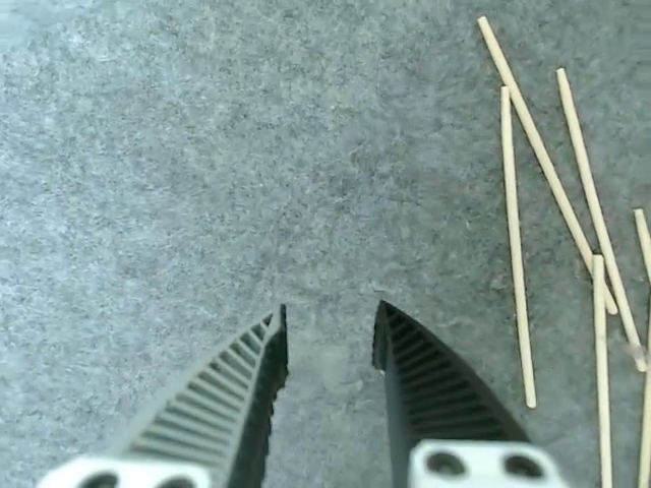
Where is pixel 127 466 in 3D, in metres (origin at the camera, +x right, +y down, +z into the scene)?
(-0.031, 0.036, 0.074)

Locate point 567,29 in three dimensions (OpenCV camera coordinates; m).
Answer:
(0.141, -0.125, 0.267)

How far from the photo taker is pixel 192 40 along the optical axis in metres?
0.247

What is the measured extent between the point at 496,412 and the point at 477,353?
0.210 meters

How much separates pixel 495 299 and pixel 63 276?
0.245 meters

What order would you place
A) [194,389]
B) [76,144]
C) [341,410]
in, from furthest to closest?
[341,410]
[76,144]
[194,389]

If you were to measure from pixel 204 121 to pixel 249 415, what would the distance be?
19.6 centimetres

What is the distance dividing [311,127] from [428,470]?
21.3cm

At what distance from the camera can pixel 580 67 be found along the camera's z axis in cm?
26.9

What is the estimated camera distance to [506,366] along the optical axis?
278mm

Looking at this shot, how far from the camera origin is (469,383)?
87 millimetres

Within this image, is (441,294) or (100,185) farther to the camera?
(441,294)

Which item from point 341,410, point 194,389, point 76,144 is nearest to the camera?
point 194,389

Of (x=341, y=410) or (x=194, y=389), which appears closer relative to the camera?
(x=194, y=389)

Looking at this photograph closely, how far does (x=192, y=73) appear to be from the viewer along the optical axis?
0.814 feet

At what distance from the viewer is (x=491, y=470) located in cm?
6.7

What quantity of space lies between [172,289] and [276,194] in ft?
0.256

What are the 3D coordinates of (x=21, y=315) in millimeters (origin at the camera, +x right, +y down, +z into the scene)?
(-164, 38, 250)

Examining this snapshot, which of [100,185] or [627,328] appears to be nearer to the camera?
[100,185]

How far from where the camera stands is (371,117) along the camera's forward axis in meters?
0.258

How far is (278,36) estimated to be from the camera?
0.825 ft

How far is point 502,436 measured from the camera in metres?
0.073

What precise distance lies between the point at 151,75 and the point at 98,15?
0.040 m
